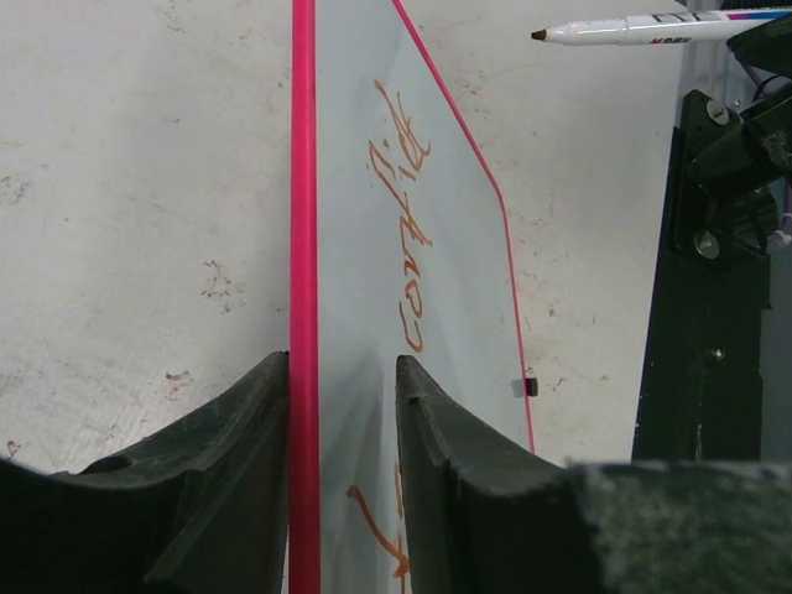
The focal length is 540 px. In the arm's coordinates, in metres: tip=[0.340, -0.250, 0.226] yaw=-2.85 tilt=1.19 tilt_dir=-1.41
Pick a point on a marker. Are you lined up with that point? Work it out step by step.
Marker: pixel (672, 27)
Where the gripper would land if lowered vertically: (343, 364)
Error right in the picture ~ 0.111 m
Error up in the picture ~ 0.123 m
Picture right, in the arm's axes = (cos(yaw), sin(yaw)) = (cos(-2.85), sin(-2.85)) = (-0.958, -0.287)
Picture up, in the arm's axes = (-sin(yaw), cos(yaw)) = (0.287, -0.958)
Move = error right * picture right + error up * picture up = 0.111 * (-0.958, -0.287) + 0.123 * (0.287, -0.958) = (-0.071, -0.150) m
Target = tip + move = (0.340, -0.250) + (-0.071, -0.150) = (0.269, -0.400) m
Distance to move = sqrt((-0.071)**2 + (-0.150)**2) = 0.166 m
Lined up (within 0.02 m)? 0.166 >= 0.02, so no
